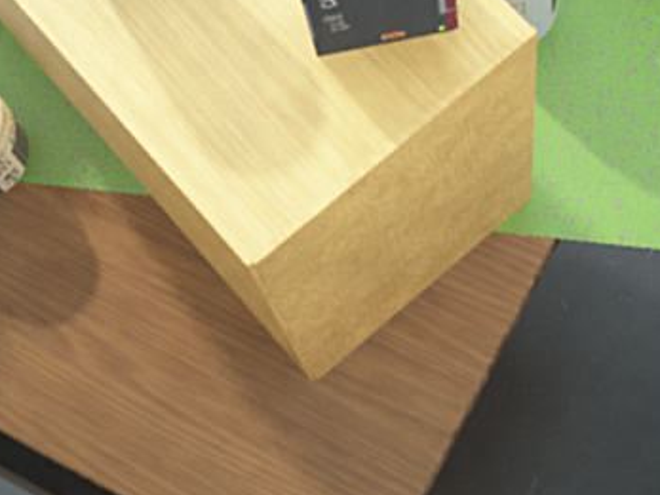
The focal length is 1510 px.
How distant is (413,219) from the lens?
3.317 ft

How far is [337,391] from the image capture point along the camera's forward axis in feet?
3.76

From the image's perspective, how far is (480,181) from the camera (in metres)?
1.05

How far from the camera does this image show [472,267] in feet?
3.81

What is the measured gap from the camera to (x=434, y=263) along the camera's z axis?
1.13 metres

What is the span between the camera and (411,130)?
2.908 ft

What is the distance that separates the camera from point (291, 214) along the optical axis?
0.88m
